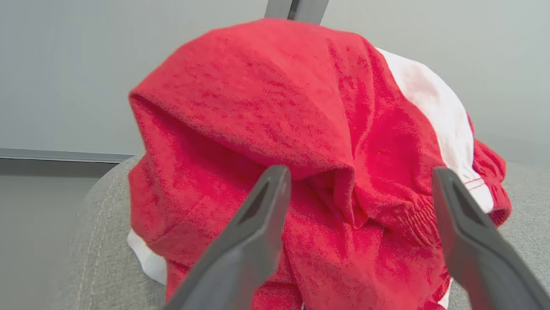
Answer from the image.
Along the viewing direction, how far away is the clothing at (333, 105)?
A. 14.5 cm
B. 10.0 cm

A

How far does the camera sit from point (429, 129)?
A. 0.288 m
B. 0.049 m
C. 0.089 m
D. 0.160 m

D

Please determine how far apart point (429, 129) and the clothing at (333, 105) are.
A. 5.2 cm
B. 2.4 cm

A

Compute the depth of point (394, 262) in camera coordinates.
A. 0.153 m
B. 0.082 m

A

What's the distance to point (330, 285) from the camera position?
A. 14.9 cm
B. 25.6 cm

A

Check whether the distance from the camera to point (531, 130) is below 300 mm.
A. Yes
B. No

B

